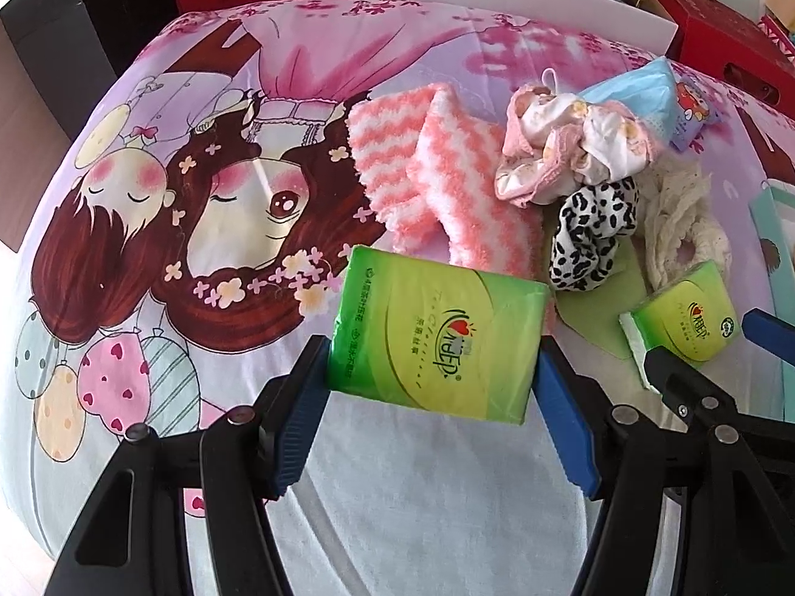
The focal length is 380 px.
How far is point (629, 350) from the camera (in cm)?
17.7
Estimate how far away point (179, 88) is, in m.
0.247
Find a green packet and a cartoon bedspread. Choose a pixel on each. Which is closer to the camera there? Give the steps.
Green packet: pixel (425, 335), depth ≈ 10.9 cm
Cartoon bedspread: pixel (188, 242), depth ≈ 19.2 cm
Depths: 10.9 < 19.2
Closer to the camera: green packet
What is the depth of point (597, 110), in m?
0.142
